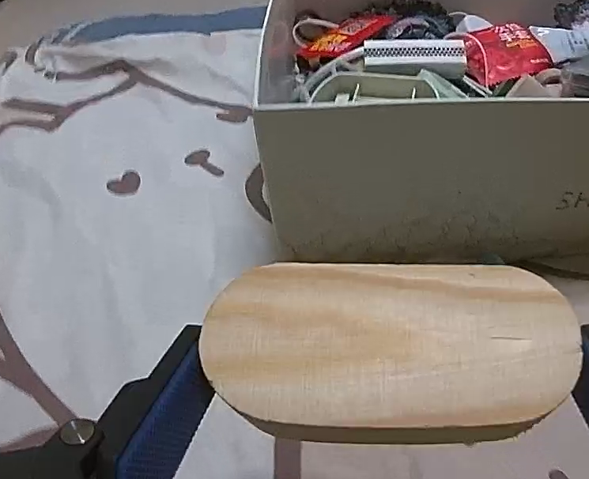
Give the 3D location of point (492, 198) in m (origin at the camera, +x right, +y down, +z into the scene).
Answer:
(0.096, -0.020, 0.223)

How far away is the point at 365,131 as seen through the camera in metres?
0.196

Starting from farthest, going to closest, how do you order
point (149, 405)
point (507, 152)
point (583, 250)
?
1. point (583, 250)
2. point (507, 152)
3. point (149, 405)

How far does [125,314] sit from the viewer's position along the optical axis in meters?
0.256

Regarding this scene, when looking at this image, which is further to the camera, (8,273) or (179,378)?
(8,273)

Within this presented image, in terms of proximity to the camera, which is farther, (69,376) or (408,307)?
(69,376)

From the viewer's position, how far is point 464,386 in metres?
0.093

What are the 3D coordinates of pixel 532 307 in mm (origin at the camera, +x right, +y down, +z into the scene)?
(53, 16, 99)

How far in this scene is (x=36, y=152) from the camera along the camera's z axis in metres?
0.346

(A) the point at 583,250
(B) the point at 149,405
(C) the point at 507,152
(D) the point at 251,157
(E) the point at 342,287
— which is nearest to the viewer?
(B) the point at 149,405

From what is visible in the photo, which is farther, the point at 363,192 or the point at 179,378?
the point at 363,192

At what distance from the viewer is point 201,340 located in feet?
0.358

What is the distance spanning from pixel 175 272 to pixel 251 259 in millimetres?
45

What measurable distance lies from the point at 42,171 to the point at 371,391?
1.070ft

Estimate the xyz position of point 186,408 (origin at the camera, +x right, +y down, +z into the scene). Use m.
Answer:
(-0.025, 0.037, 0.102)

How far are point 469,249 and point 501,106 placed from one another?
9.4 cm

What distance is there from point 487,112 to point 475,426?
0.458ft

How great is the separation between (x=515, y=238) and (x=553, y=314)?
0.162 metres

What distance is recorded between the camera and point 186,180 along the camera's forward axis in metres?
0.333

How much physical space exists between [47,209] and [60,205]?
0.42 inches

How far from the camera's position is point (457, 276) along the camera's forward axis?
0.107m

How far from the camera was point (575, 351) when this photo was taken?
0.091 meters

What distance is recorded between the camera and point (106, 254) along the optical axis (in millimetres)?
286
